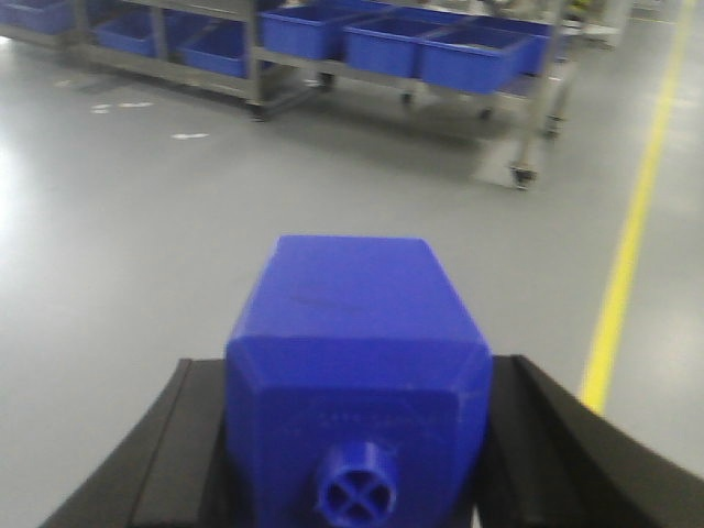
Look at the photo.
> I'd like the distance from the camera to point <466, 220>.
2208 mm.
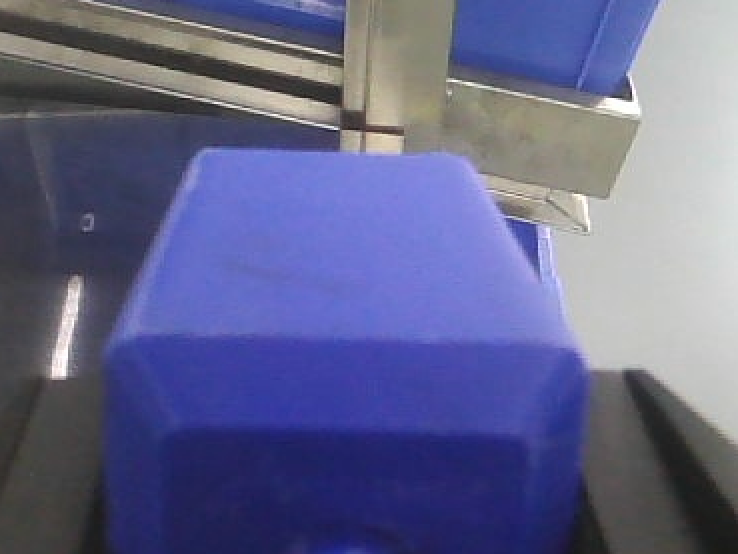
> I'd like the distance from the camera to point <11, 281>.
481 mm.
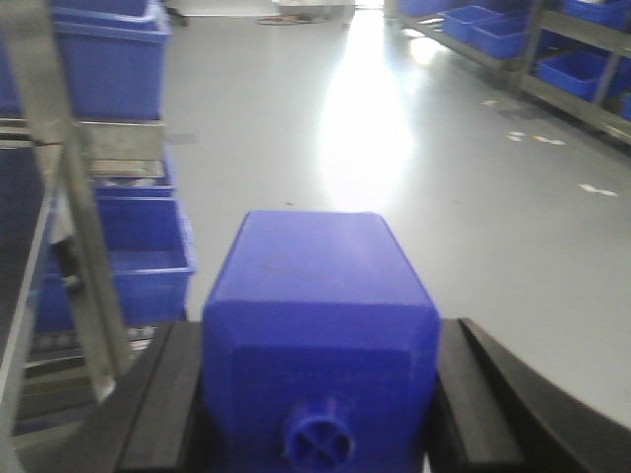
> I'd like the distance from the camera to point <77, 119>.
779 mm.
